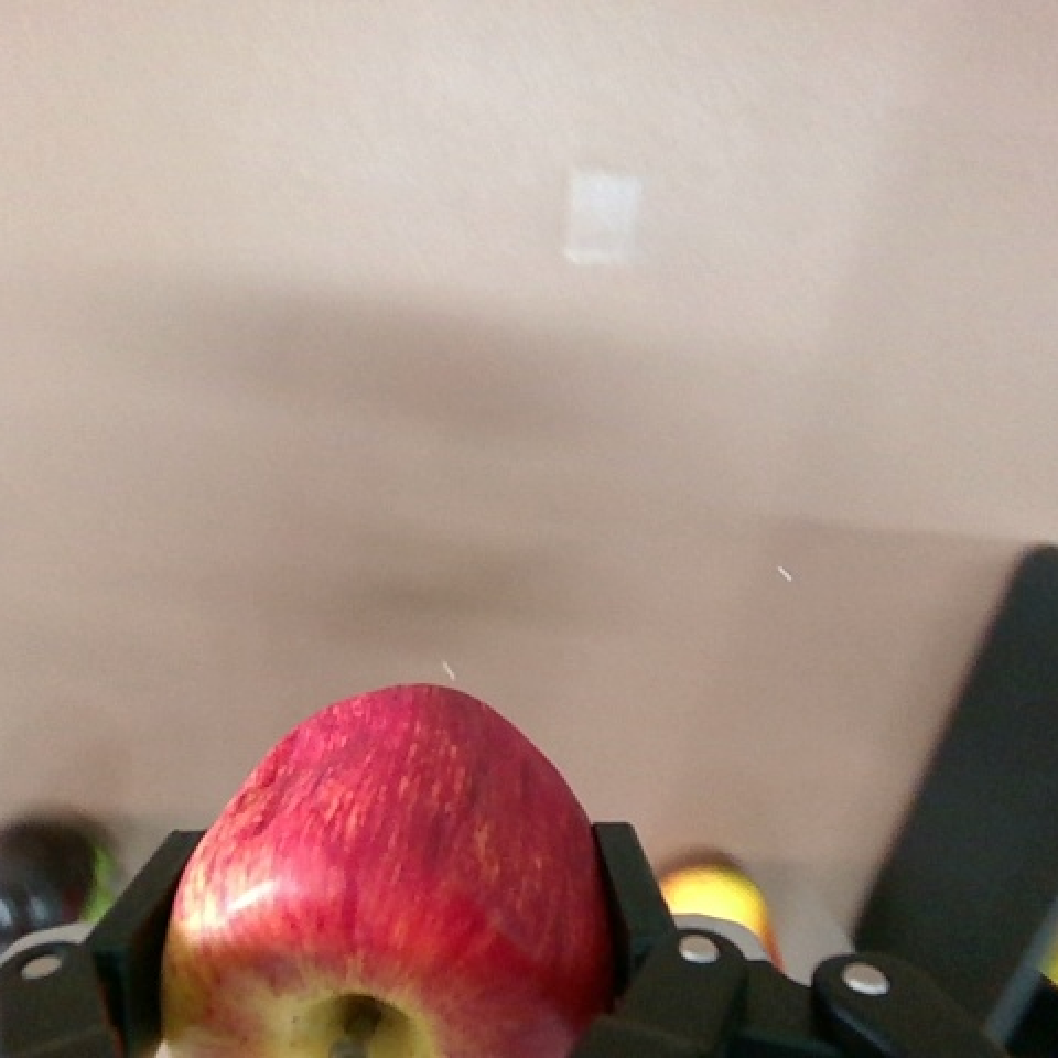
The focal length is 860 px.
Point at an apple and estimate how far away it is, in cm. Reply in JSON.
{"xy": [391, 873], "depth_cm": 11.4}
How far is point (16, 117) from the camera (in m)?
0.29
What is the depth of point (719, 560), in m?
0.35
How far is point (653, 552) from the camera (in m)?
0.35
